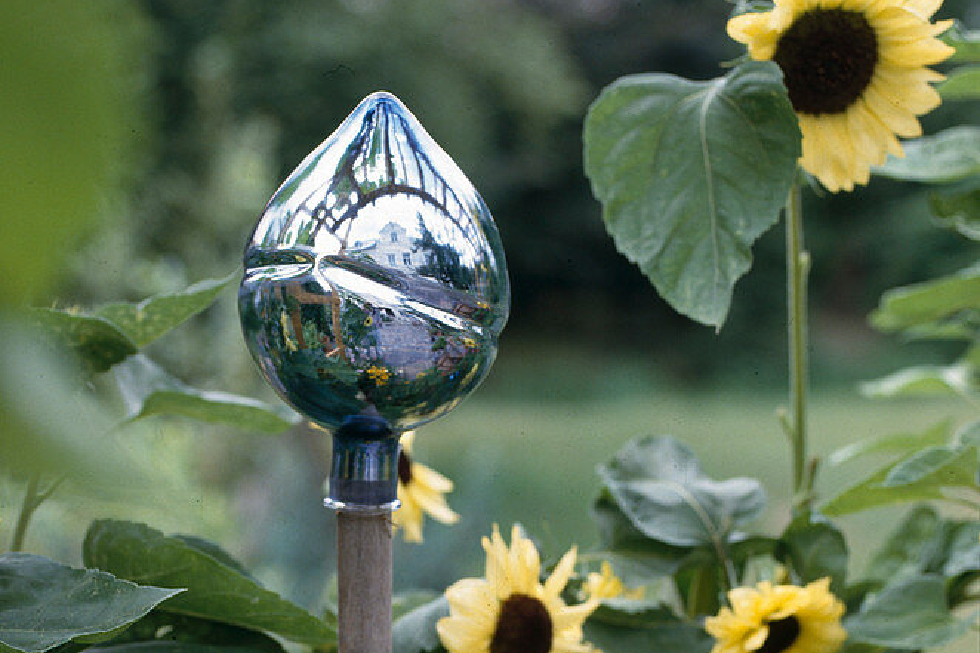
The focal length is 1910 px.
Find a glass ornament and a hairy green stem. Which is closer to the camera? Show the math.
Glass ornament: at (373, 292), depth: about 94.9 cm
Hairy green stem: at (798, 434), depth: about 127.2 cm
Comparison: 94.9 < 127.2
Answer: glass ornament
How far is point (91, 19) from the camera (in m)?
0.502
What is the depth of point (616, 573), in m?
1.228
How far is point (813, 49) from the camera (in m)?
1.120
